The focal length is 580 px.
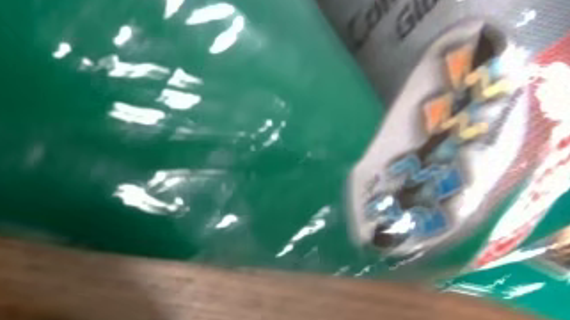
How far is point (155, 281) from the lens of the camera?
0.08 metres

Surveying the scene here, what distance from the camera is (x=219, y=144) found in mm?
73

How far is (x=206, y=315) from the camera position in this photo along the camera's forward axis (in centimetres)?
8.8

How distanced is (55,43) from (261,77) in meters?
0.03

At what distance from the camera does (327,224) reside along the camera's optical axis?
9.0cm

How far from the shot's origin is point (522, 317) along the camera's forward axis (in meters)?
0.16

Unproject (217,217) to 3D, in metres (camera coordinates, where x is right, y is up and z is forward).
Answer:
(-0.009, -0.008, 0.079)

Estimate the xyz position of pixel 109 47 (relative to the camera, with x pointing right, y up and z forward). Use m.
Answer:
(-0.019, 0.012, 0.061)

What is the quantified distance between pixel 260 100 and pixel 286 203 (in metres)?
0.02

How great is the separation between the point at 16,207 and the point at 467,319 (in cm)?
11.7

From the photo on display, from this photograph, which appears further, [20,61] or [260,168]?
[260,168]

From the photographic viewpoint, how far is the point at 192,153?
72 millimetres

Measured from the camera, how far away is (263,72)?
2.82 inches

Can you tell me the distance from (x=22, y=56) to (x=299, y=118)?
35 millimetres

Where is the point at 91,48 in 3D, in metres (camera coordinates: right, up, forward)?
(-0.020, 0.012, 0.060)

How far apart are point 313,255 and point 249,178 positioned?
23mm

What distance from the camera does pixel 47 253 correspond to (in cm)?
6.7

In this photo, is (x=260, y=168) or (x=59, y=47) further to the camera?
(x=260, y=168)

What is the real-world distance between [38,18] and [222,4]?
0.02 m

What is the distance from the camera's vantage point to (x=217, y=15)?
6.6 cm
